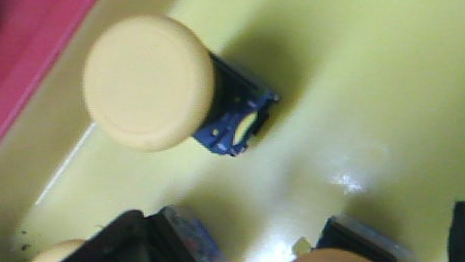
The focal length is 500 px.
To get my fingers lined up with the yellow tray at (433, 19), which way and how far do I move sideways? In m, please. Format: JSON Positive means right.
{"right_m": 0.050}

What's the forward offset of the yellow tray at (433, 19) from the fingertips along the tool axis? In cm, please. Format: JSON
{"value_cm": 10.2}

